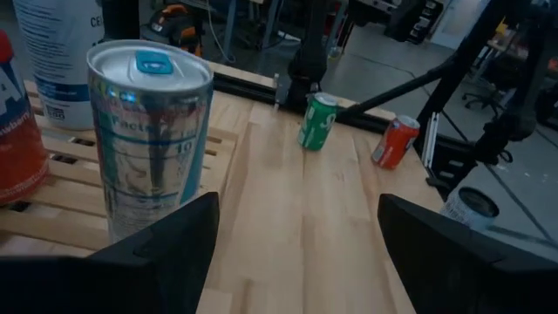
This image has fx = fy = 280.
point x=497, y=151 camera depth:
33 inches.
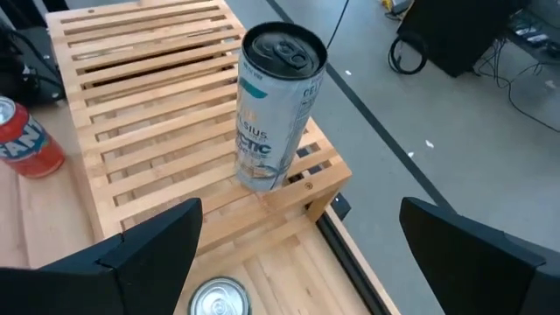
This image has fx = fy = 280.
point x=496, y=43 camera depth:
84 inches.
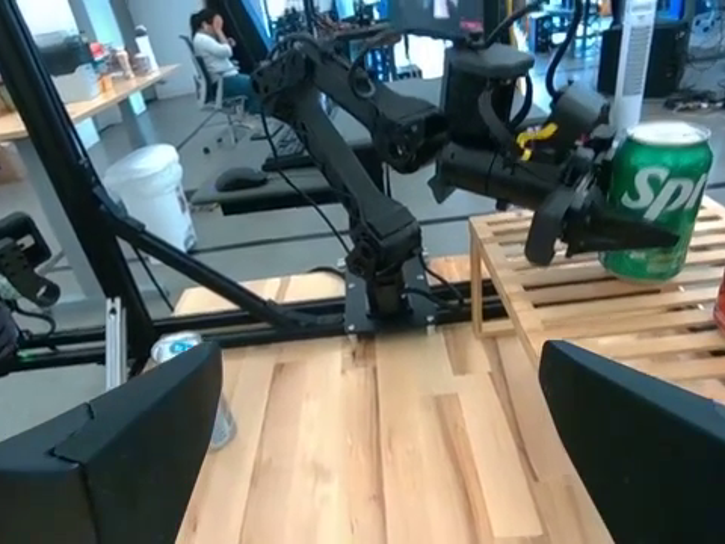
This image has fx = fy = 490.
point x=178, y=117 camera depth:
188 inches.
